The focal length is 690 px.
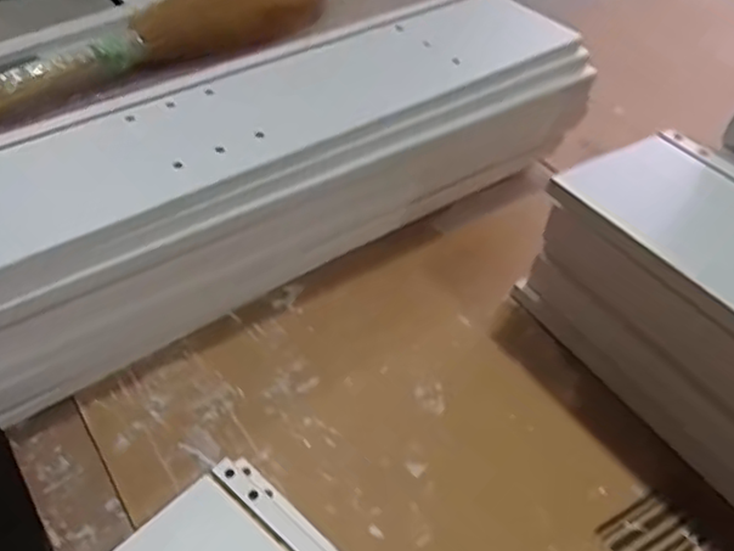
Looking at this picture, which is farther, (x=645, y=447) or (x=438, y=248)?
(x=438, y=248)

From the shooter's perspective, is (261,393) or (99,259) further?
(261,393)

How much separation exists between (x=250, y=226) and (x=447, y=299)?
179 millimetres

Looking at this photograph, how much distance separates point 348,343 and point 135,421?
0.17 metres

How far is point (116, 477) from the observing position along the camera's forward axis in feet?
1.37

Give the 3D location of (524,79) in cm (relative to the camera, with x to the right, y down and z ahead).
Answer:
(11.8, -15.1, 57.4)

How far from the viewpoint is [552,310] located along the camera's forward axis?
0.57 meters

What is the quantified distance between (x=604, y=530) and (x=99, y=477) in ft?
1.03

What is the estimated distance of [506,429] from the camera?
0.49 metres

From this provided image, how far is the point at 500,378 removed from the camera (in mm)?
522

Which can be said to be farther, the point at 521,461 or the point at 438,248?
the point at 438,248

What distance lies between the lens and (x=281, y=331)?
520 mm

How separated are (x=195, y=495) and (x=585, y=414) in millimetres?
285

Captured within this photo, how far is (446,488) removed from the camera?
44.8 centimetres

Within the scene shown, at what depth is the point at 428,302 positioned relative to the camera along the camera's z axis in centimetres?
55.8

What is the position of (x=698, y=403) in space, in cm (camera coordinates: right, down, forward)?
(22.8, 9.1, 52.8)

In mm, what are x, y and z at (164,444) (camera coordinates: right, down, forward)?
(-133, 111, 437)

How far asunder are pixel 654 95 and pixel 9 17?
2.624ft

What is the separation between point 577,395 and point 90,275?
353 mm

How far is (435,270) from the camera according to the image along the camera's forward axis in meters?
0.58

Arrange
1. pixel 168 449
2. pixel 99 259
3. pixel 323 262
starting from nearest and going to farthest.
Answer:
pixel 99 259 → pixel 168 449 → pixel 323 262

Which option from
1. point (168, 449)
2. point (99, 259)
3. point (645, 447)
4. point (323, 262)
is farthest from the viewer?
point (323, 262)

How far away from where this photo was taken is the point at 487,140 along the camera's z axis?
0.58 metres
